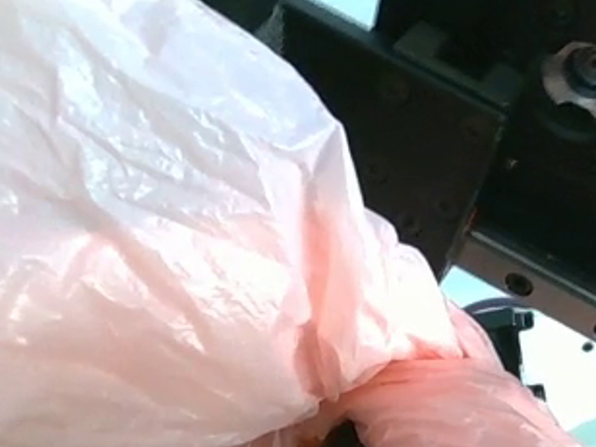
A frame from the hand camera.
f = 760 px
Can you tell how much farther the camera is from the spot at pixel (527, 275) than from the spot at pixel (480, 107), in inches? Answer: 0.9
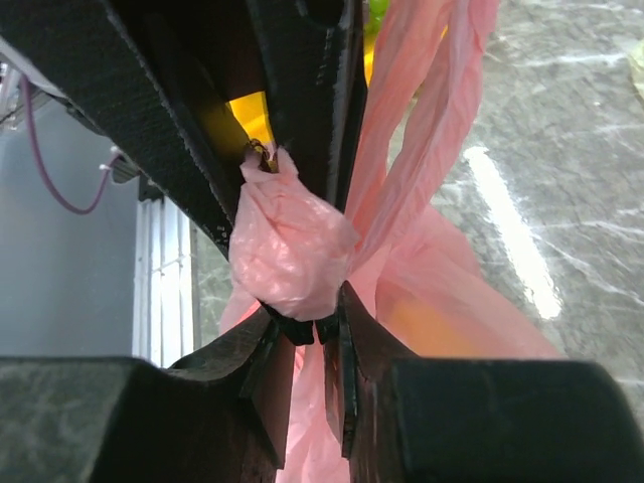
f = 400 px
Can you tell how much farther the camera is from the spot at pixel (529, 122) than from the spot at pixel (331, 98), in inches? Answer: 10.2
